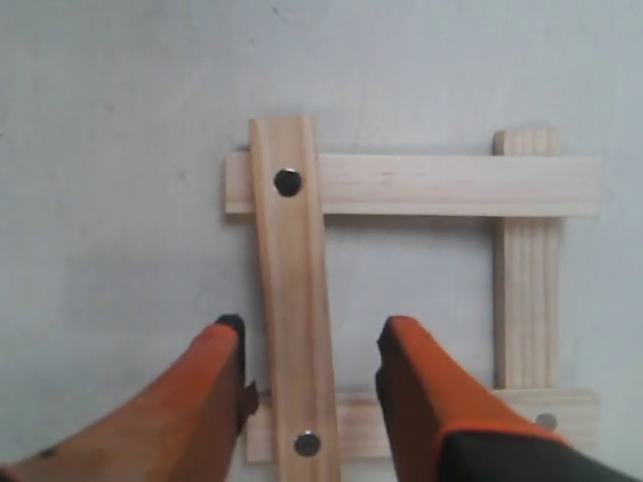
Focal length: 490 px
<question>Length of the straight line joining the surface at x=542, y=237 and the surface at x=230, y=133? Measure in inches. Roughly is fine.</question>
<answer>Roughly 4 inches.</answer>
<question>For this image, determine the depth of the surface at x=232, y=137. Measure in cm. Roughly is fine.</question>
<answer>The surface at x=232, y=137 sits about 14 centimeters away.</answer>
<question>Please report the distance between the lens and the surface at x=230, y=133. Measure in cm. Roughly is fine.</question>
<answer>That's 14 centimeters.</answer>
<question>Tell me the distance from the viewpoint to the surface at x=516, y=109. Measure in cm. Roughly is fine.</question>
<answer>Approximately 16 centimeters.</answer>
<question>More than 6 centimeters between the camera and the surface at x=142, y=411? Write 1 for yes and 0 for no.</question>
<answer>1</answer>
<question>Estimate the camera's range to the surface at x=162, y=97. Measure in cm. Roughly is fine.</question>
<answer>Maybe 14 centimeters.</answer>
